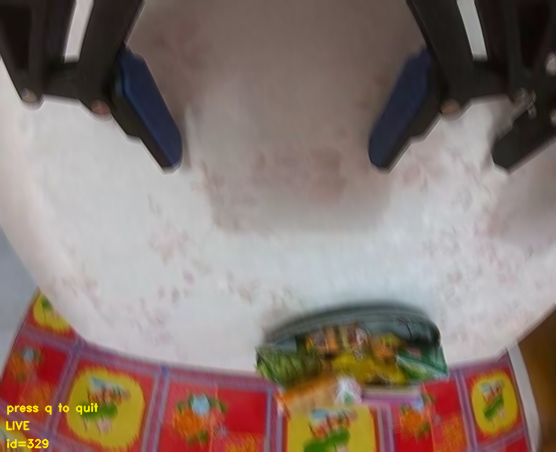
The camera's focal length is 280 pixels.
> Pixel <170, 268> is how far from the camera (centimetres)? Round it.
17cm
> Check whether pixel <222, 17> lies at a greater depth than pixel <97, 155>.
No
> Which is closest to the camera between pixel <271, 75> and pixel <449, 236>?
Pixel <271, 75>
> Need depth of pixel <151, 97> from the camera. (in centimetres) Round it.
8cm
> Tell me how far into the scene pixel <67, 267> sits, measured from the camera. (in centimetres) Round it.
17cm
